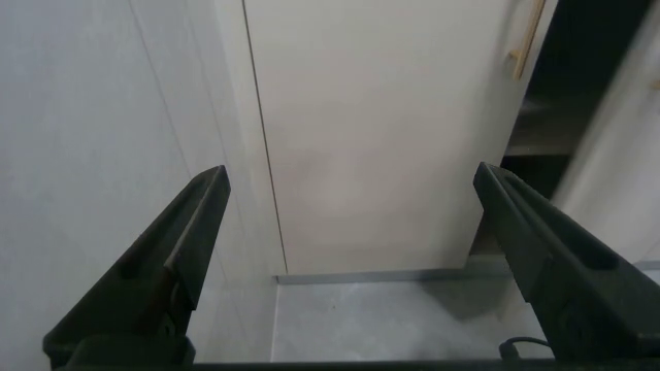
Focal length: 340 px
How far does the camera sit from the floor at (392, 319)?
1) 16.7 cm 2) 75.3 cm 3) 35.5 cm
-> 2
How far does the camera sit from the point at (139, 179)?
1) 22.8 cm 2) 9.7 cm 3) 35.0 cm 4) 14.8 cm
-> 1
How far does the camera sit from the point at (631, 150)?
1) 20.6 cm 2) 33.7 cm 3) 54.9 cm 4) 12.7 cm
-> 3
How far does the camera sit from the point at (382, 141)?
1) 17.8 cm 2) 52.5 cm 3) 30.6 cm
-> 2
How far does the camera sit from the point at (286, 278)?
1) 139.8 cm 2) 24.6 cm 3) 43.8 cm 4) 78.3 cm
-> 4
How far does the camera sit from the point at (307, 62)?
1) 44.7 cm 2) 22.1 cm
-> 1
